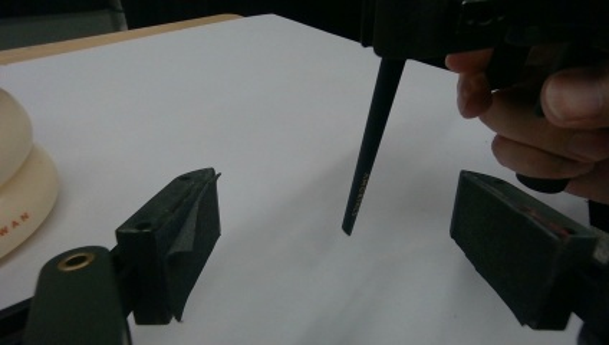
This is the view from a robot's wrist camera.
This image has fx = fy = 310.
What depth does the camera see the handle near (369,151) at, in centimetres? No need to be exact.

12 cm

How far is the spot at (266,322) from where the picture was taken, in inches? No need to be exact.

6 in

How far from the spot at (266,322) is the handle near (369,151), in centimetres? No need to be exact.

9 cm

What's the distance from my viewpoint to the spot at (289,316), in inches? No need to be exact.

6 in

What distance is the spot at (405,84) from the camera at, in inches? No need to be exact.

16 in

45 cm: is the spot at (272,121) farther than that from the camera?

No

